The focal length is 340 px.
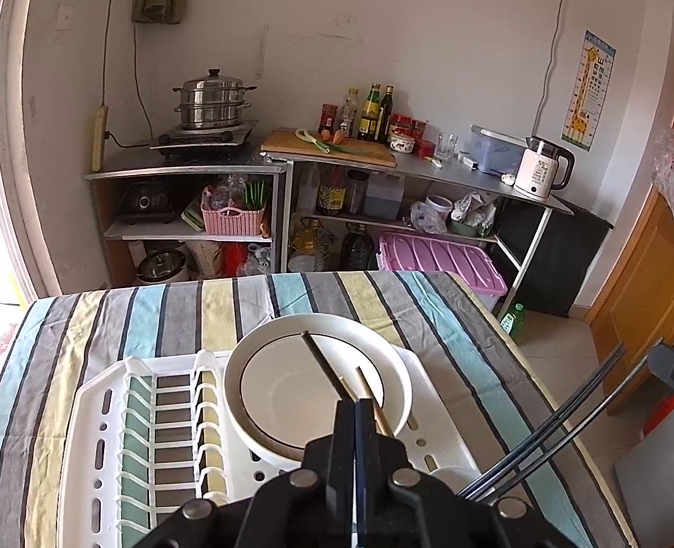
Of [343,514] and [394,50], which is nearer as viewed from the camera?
[343,514]

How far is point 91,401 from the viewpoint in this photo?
0.275 meters

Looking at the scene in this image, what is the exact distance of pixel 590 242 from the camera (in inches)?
59.52

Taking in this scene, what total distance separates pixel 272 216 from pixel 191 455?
94.6 centimetres

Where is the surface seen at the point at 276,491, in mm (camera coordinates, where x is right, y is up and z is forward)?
(-15, -50, 67)

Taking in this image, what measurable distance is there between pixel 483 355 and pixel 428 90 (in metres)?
1.295

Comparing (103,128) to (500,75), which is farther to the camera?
(500,75)

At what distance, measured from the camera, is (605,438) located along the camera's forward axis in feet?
3.411

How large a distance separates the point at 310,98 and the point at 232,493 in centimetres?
143.4

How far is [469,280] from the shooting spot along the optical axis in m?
1.307

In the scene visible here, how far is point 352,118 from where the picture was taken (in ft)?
4.416

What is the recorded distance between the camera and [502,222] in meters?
1.543

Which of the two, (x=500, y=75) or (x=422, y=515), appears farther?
(x=500, y=75)

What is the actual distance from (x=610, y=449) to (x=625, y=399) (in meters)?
0.263

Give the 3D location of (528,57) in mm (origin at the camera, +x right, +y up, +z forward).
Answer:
(869, 1069, 1184)

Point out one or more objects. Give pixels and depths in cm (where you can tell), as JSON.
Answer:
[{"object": "white plate", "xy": [269, 361], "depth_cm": 28.3}, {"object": "white dish rack", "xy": [97, 472], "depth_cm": 21.4}, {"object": "striped counter", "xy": [81, 322], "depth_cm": 37.0}, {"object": "dark chopstick", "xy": [322, 358]}]

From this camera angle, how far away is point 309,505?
0.066m

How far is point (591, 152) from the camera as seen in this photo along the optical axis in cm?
143.1
